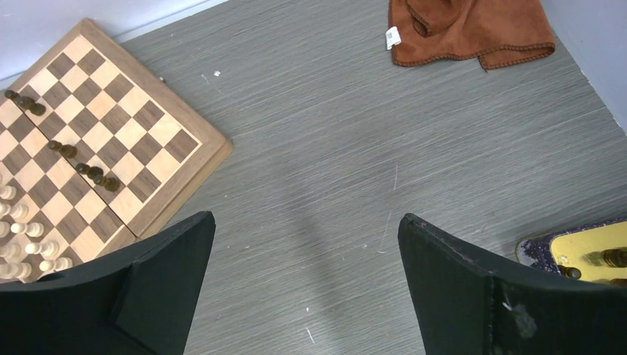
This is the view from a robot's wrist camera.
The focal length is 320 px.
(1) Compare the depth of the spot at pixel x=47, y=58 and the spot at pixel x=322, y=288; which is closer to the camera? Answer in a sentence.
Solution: In this photo, of the spot at pixel x=47, y=58 and the spot at pixel x=322, y=288, the one closer to the camera is the spot at pixel x=322, y=288.
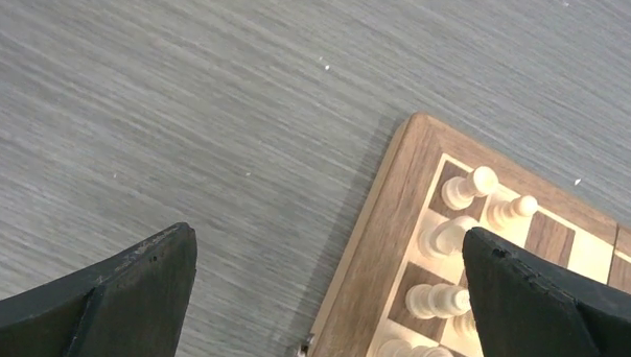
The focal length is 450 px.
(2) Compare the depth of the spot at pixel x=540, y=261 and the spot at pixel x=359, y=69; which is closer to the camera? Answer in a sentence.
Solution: In this photo, of the spot at pixel x=540, y=261 and the spot at pixel x=359, y=69, the one closer to the camera is the spot at pixel x=540, y=261.
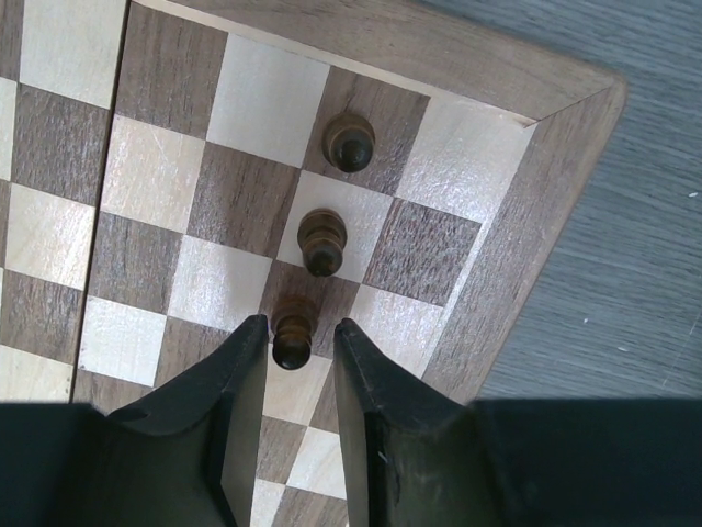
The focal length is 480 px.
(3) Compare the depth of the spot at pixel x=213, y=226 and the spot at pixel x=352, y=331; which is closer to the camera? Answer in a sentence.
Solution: In this photo, of the spot at pixel x=213, y=226 and the spot at pixel x=352, y=331, the one closer to the camera is the spot at pixel x=352, y=331.
